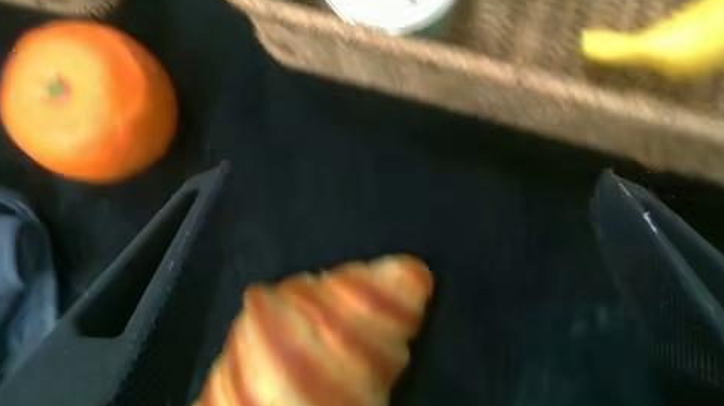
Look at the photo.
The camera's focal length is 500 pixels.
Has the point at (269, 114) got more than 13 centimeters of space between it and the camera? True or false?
true
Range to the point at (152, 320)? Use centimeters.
8.1 centimeters
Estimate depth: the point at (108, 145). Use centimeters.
22.7 centimeters
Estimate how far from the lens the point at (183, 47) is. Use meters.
0.271 meters
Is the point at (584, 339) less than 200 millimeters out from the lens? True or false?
false
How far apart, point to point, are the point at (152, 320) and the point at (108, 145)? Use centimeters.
17.3 centimeters
